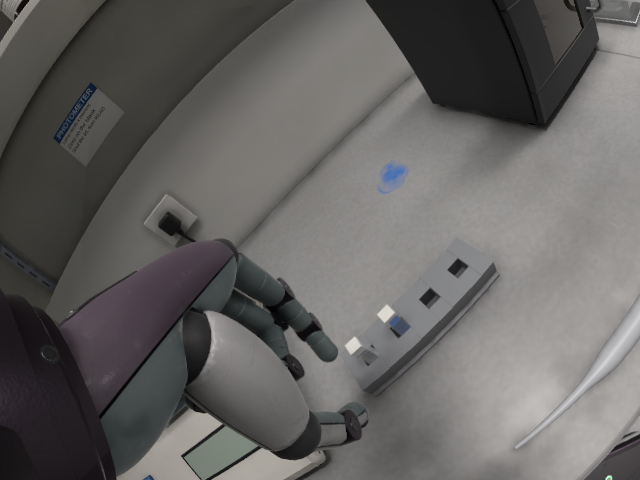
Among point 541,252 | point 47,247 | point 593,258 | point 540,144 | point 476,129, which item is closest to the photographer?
point 593,258

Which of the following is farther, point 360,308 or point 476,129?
point 476,129

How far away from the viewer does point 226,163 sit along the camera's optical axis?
0.569 m

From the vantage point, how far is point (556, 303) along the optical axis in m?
0.204

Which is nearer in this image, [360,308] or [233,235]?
[360,308]

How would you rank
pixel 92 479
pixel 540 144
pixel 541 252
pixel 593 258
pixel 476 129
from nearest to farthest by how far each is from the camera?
pixel 92 479 < pixel 593 258 < pixel 541 252 < pixel 540 144 < pixel 476 129

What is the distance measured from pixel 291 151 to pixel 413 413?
1.726ft

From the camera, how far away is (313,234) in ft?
1.646

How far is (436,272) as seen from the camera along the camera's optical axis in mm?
283

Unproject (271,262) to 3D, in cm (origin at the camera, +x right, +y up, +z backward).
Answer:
(-8.7, -4.0, -53.6)

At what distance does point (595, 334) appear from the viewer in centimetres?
16.5

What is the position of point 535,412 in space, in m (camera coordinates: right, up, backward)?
(0.169, -0.135, -0.168)

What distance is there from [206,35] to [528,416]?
765mm

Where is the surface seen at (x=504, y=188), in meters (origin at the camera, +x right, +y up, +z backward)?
(0.216, 0.060, -0.306)

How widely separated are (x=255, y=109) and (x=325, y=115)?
0.148m

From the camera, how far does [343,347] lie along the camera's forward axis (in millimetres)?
332

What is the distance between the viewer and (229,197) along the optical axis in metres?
0.603

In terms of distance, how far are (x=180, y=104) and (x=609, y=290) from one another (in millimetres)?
664

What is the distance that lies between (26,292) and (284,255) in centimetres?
75.7

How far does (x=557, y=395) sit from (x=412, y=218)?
271 mm

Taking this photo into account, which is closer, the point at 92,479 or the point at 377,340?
the point at 92,479

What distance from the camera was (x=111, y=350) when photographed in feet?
0.166

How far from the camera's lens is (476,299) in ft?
0.846
